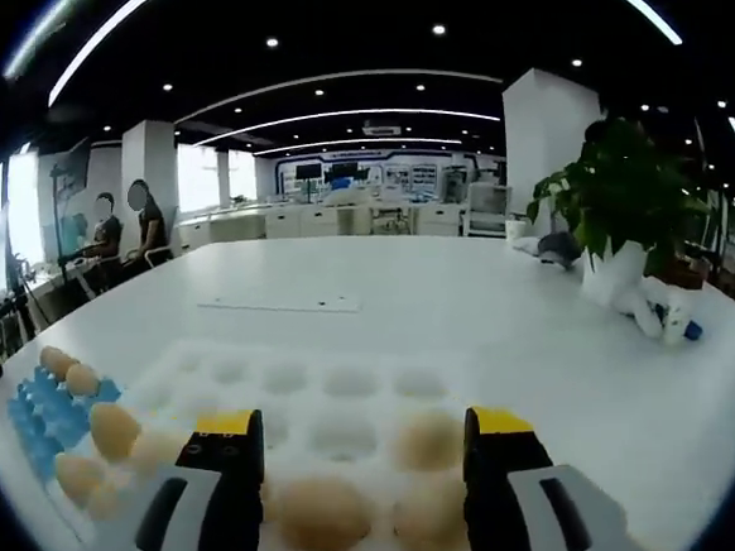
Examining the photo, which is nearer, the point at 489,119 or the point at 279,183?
the point at 489,119

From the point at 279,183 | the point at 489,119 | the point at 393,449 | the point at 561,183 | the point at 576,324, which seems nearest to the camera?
the point at 393,449

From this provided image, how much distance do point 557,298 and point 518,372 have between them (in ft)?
0.836

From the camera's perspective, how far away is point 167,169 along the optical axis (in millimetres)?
3358

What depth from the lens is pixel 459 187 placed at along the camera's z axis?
10.218ft

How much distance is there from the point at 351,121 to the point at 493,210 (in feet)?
14.033

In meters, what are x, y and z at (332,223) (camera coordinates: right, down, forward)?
(-0.342, -0.521, 2.600)

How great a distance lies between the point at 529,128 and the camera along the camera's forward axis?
8.193ft

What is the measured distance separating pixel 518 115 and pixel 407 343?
383.7 centimetres

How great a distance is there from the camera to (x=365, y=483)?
105 millimetres

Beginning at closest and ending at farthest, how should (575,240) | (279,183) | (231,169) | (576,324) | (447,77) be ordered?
(576,324)
(575,240)
(447,77)
(231,169)
(279,183)

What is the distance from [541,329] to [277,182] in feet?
21.499

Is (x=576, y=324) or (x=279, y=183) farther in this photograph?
(x=279, y=183)

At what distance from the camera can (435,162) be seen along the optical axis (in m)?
5.559

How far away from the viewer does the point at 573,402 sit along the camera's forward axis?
0.565 feet

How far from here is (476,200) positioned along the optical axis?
2604 millimetres

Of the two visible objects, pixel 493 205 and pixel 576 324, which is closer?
pixel 576 324

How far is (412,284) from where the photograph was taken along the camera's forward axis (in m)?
0.475

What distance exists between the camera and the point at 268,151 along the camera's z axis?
218.94 inches

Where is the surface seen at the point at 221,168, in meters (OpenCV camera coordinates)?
(-3.435, -2.581, 5.301)

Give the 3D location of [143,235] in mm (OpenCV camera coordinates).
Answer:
(-1857, -361, 1623)

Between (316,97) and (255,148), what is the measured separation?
2256mm

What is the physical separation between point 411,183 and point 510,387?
19.665ft
